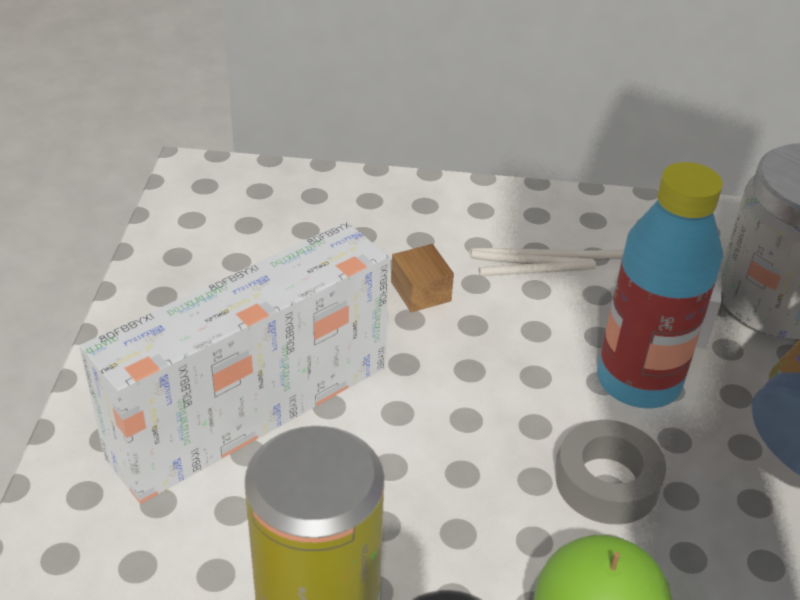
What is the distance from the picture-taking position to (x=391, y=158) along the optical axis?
3.553ft

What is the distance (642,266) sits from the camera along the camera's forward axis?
0.564 metres

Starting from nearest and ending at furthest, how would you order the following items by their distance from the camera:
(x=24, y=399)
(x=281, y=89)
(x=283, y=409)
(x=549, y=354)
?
(x=283, y=409), (x=549, y=354), (x=281, y=89), (x=24, y=399)

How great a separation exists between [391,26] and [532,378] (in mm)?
463

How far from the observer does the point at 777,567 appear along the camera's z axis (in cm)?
54.7

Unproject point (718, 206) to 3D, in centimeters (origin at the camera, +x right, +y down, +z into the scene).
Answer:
(22.4, -6.6, 76.9)

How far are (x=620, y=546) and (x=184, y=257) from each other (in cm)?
35.2

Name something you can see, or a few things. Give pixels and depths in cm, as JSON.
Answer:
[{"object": "bottle", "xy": [663, 290], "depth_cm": 56.5}]

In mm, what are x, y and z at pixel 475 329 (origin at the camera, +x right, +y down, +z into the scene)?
(46, 18, 667)

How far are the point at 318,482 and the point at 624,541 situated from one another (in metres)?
0.162

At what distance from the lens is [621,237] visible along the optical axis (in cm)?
73.9

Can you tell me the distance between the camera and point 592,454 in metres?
0.590

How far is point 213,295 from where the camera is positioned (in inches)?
21.78

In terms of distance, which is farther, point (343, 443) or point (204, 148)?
point (204, 148)

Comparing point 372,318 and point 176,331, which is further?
point 372,318

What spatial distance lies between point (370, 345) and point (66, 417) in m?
0.173

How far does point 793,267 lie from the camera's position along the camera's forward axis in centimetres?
62.9

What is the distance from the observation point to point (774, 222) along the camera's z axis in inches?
24.61
